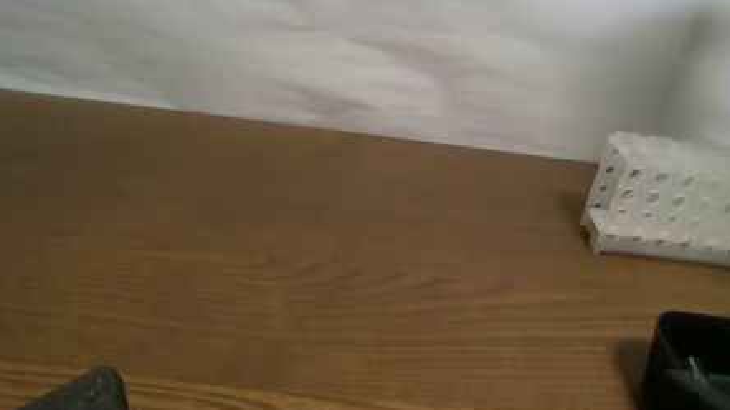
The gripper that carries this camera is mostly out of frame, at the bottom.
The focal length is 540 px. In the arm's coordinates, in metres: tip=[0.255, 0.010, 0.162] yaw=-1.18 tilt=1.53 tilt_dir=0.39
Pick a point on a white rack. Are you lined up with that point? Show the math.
White rack: at (694, 202)
Where the gripper would land if lowered straight down: below the picture
Error right in the picture ~ 0.257 m
Error up in the picture ~ 0.345 m
Picture right, in the arm's axes = (cos(yaw), sin(yaw)) = (cos(-1.18), sin(-1.18)) = (0.381, -0.925)
Picture up, in the arm's axes = (-sin(yaw), cos(yaw)) = (0.925, 0.381)
Move = error right * picture right + error up * picture up = 0.257 * (0.381, -0.925) + 0.345 * (0.925, 0.381) = (0.417, -0.106) m
Target = tip + move = (0.255, 0.010) + (0.417, -0.106) = (0.672, -0.096) m
Distance to move = sqrt(0.417**2 + (-0.106)**2) = 0.430 m
Lined up (within 0.02 m)? 0.430 >= 0.02, so no
